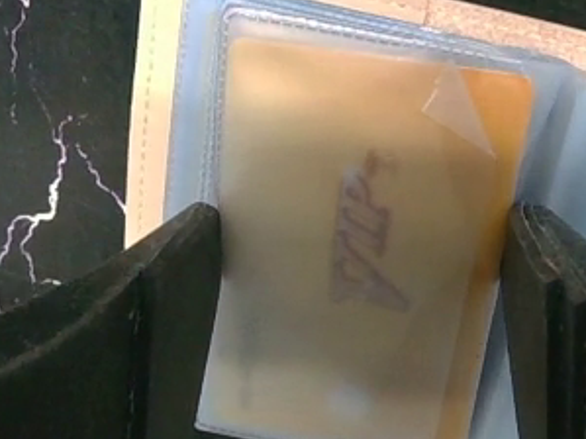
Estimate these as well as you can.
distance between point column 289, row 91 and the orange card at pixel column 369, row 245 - 1.3 inches.
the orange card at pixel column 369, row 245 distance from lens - 5.9 inches.
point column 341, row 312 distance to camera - 6.3 inches.
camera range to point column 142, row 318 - 3.9 inches.
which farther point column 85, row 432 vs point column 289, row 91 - Point column 289, row 91.
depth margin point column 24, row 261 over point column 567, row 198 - 2.7 inches.
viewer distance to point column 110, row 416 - 3.5 inches.
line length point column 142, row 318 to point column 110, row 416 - 0.5 inches.
